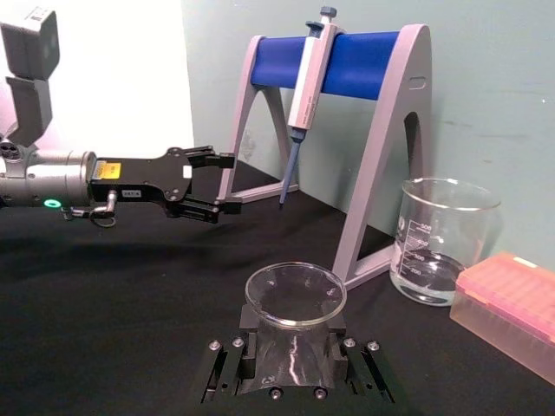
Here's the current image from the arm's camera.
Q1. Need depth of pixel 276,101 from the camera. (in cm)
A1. That's 57.2 centimeters.

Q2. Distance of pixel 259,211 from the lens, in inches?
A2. Roughly 22.5 inches.

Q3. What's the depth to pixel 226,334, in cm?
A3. It's 31.8 centimeters away.

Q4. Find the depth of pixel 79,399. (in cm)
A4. That's 25.4 centimeters.

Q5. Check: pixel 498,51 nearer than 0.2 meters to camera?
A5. no

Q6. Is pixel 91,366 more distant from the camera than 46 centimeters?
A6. no

